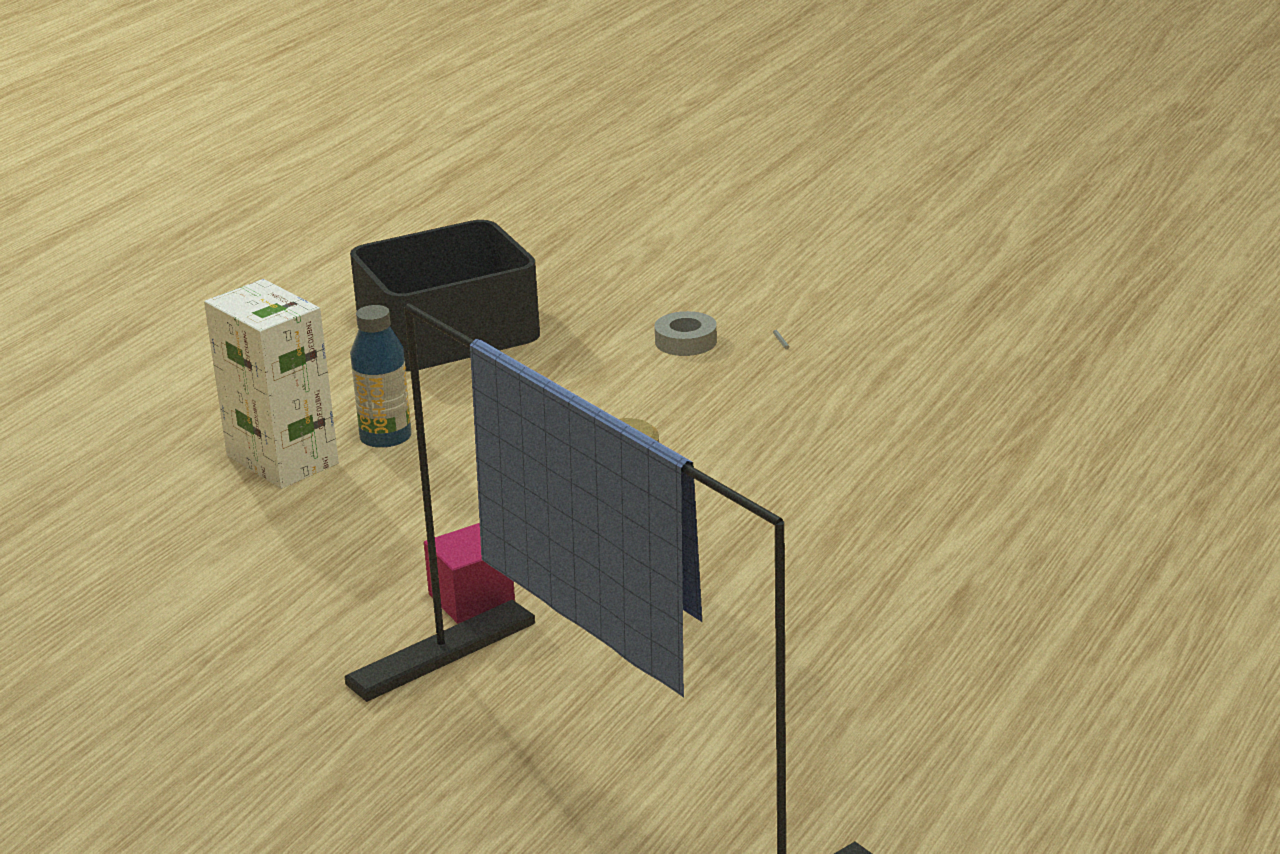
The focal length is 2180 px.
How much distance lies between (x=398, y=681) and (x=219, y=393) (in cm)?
42.4

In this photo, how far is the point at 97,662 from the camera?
1726 mm

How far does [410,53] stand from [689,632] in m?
1.47

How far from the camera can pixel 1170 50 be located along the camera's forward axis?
9.455 feet

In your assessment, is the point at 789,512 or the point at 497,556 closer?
the point at 497,556

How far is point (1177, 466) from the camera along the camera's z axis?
6.339ft

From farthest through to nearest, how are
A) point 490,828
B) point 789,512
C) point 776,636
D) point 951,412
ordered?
point 951,412 > point 789,512 > point 490,828 > point 776,636

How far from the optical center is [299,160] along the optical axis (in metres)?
2.65

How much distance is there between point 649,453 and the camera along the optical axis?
137.1 cm

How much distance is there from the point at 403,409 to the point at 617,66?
1028mm

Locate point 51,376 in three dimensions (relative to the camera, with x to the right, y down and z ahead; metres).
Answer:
(-0.585, -0.050, 2.168)

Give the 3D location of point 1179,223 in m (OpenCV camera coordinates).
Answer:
(0.592, -0.223, 2.392)

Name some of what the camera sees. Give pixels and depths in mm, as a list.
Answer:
- block [466, 575]: 1738 mm
- bottle [379, 380]: 1982 mm

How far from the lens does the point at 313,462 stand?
1970 millimetres

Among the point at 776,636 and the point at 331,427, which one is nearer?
the point at 776,636

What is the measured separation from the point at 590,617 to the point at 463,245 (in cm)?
85.1

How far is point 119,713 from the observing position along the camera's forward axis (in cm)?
166.5

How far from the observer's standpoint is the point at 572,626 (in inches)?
68.74
